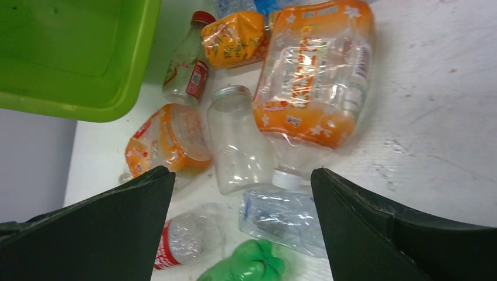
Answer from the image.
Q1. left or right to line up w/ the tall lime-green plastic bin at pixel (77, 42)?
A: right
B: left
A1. B

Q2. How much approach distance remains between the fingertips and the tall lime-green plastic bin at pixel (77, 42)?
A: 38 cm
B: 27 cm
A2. B

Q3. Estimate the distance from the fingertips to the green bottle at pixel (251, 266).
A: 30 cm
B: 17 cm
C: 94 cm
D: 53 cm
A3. B

